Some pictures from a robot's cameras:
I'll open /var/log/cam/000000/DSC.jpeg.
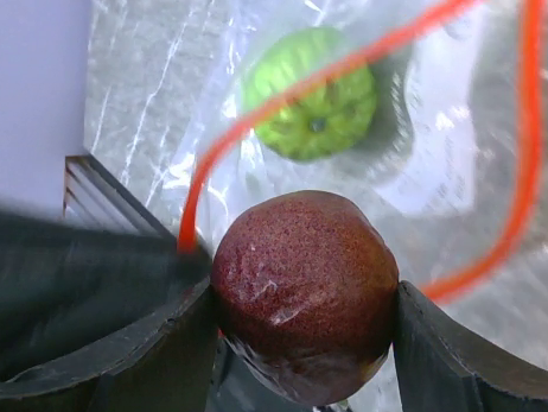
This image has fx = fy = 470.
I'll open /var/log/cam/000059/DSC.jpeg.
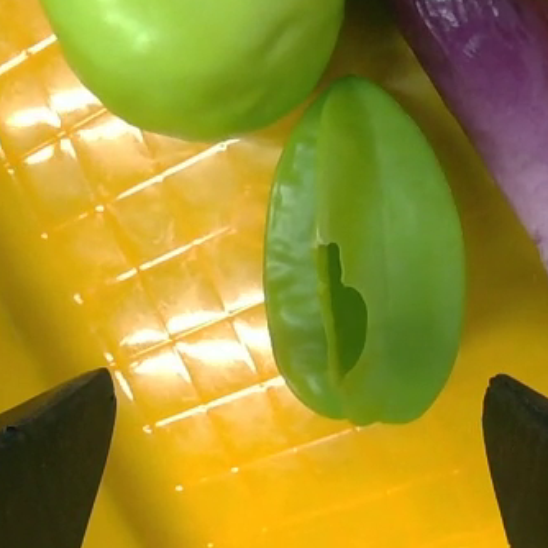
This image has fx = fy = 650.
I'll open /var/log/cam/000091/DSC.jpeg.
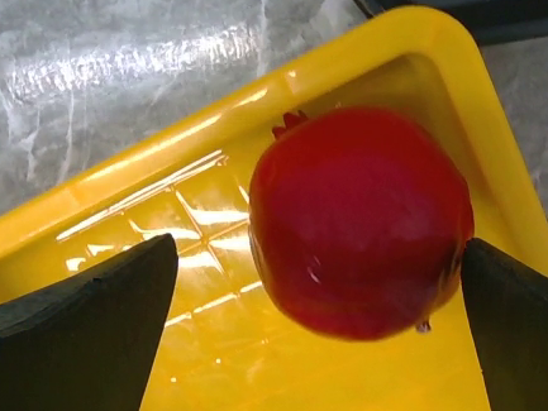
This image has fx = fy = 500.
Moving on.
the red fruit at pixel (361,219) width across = 68 millimetres.
